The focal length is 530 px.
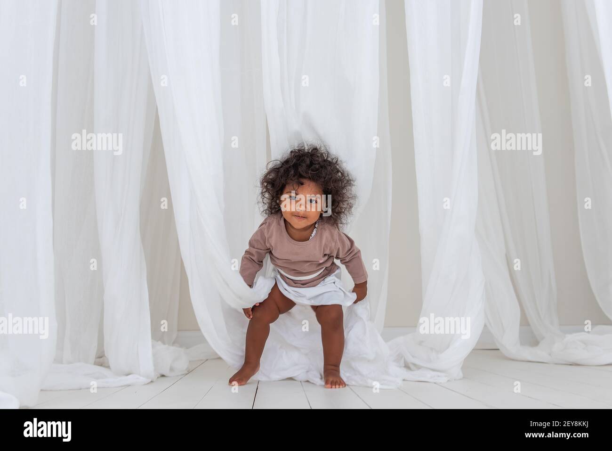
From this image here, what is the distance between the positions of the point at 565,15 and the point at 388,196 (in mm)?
1264

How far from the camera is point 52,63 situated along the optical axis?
1499 mm

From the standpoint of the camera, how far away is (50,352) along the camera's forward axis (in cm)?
121

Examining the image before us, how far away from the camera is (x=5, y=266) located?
120 centimetres

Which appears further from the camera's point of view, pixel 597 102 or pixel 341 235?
pixel 597 102

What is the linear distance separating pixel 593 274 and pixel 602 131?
567 mm

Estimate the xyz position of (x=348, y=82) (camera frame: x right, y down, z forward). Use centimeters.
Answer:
(13, -42, 156)

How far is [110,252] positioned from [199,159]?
389 millimetres

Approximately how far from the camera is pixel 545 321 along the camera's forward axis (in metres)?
2.08

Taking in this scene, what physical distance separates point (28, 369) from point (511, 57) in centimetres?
199

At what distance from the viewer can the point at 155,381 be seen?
4.96ft

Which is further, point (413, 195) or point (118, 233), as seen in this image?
point (413, 195)

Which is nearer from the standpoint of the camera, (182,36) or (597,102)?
(182,36)

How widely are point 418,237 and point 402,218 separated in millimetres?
108

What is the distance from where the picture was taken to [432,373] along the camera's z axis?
1486 millimetres

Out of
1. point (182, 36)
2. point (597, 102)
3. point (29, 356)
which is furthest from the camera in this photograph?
point (597, 102)

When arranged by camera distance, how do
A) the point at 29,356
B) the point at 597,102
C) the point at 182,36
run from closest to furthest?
the point at 29,356, the point at 182,36, the point at 597,102

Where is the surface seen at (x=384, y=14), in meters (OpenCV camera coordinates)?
(0.25, -0.67, 1.67)

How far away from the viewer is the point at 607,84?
1579 mm

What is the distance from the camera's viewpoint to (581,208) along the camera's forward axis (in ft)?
7.06

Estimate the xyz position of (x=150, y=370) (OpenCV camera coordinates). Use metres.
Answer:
(-0.44, 0.41, 1.48)

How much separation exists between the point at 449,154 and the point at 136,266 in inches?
38.4

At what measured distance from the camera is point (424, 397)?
4.19 ft
